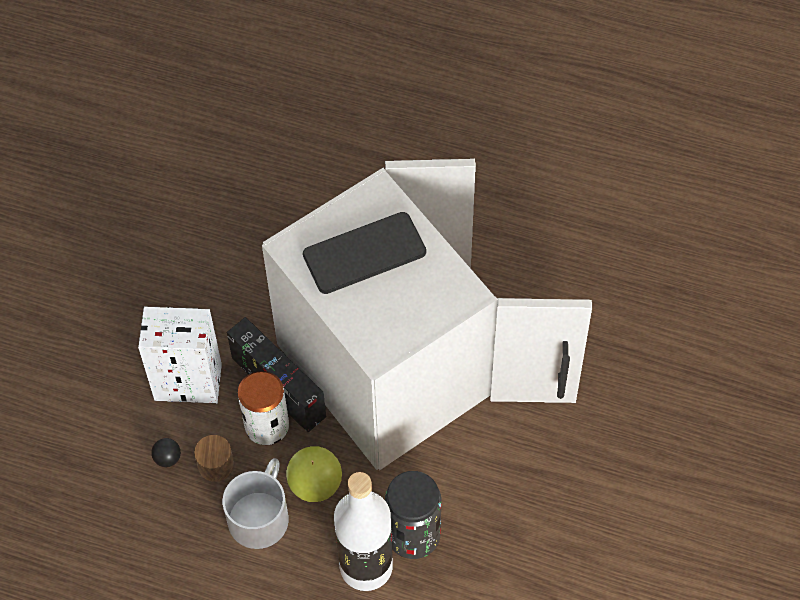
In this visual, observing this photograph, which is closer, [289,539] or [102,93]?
[289,539]

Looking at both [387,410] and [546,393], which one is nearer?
[387,410]

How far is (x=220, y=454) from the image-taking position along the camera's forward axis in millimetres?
2594

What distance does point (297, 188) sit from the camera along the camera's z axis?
287.1 cm

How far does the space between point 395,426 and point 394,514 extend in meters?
0.15

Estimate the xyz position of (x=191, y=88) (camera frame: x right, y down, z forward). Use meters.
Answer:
(-0.345, -0.350, 2.967)

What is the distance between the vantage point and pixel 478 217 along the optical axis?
2.84 metres

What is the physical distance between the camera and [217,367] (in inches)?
105.26

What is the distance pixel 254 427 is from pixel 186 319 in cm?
18.8

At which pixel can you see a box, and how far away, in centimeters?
(180, 354), 255.1 centimeters

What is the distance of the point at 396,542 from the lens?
2.53 meters

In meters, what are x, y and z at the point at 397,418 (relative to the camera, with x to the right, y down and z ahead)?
(-0.004, 0.167, 2.524)

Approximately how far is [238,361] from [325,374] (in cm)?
18.9

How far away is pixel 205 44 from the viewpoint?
301.0 cm

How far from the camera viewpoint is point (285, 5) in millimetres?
3048

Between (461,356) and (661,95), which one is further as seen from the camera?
(661,95)

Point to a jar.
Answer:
[414,514]

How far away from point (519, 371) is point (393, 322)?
0.27 metres

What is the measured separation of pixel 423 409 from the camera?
2.56 m
